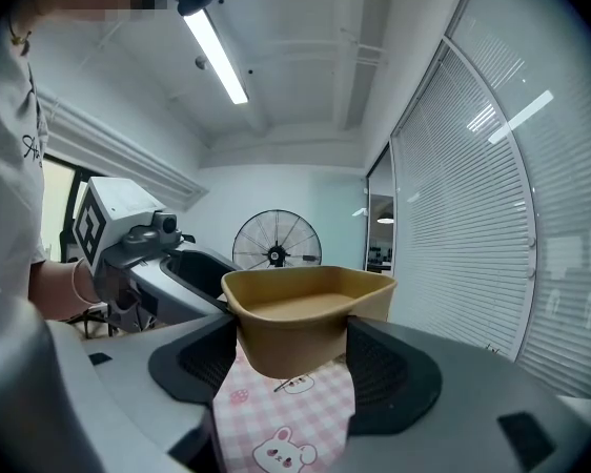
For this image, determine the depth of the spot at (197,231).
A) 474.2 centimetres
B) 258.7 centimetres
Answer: B
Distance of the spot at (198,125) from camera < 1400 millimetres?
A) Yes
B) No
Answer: B
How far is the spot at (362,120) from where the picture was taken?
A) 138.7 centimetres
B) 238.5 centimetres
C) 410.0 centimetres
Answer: B
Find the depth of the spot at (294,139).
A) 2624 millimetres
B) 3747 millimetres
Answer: A
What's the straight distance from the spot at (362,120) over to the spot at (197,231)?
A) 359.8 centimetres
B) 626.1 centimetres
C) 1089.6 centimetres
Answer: A
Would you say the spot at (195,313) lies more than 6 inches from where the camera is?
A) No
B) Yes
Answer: A
